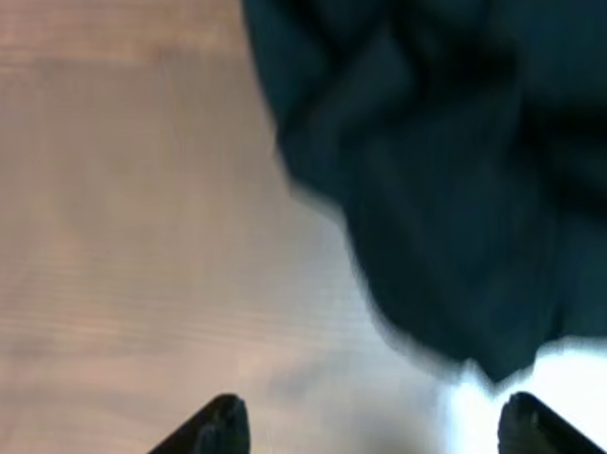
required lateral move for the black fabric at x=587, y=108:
Right
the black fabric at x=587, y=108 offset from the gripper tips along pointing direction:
18 cm
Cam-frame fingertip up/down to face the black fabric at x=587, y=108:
Up
